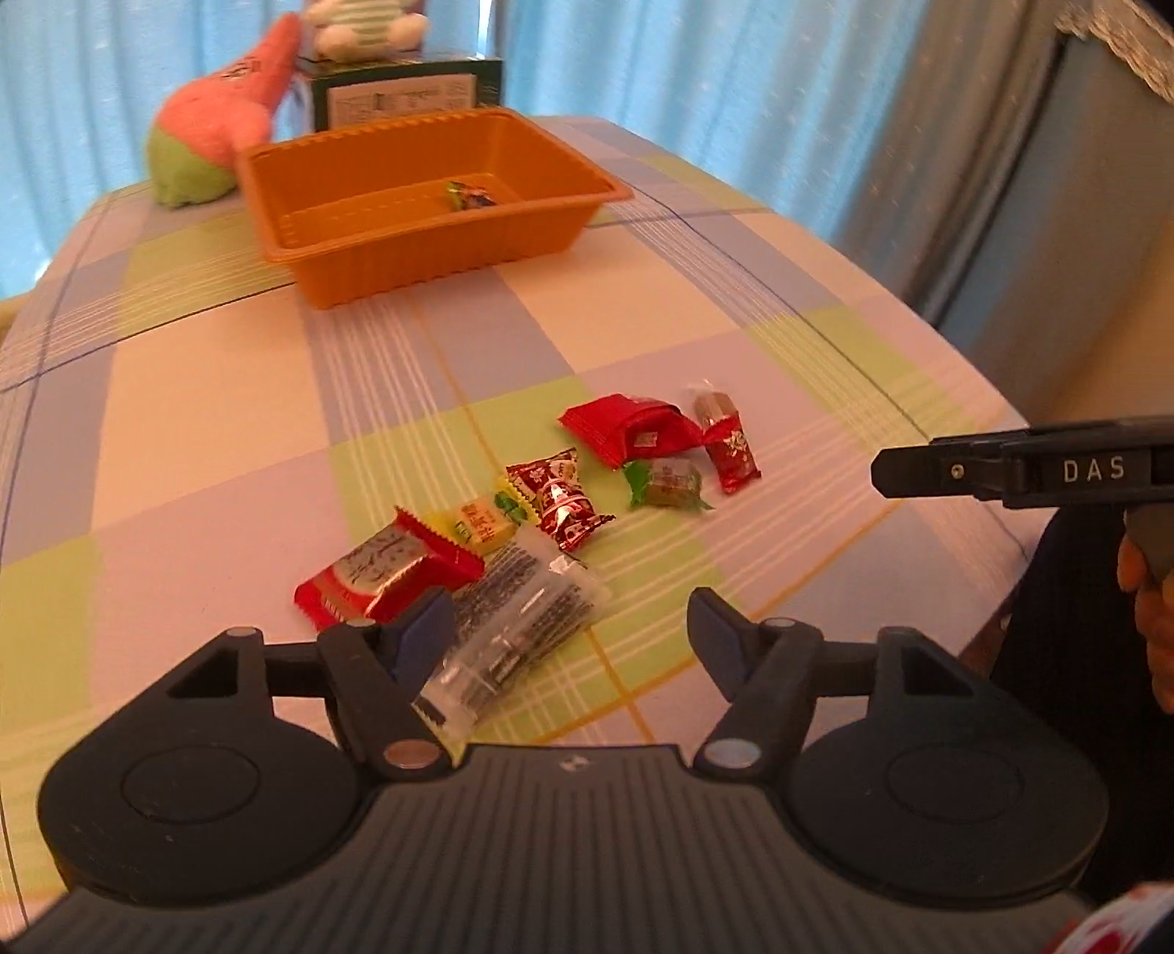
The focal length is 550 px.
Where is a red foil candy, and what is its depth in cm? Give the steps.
Pixel: (548, 481)
Edge pixels: (538, 459), (588, 536)
Size in the image = √((588 − 538)² + (536 − 459)²) = 92 px
Actual size ≈ 4.3 cm
Depth = focal length × actual size ÷ size in the image = 550 × 4.3 ÷ 92 = 25.7 cm
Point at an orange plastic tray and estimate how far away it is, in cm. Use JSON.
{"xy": [352, 207], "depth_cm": 41.3}
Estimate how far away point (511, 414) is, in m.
0.290
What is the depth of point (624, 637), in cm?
21.6
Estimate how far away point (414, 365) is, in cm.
30.6
